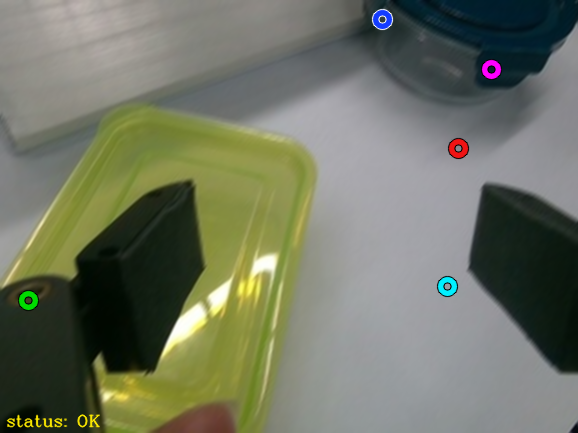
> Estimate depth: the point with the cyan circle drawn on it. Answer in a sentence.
I'd estimate 22.3 centimetres.
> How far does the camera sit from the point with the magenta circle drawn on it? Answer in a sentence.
The depth is 25.5 centimetres.
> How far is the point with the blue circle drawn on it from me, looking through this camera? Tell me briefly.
About 30.8 centimetres from the camera.
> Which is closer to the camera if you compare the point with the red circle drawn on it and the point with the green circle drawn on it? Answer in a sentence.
The point with the green circle drawn on it.
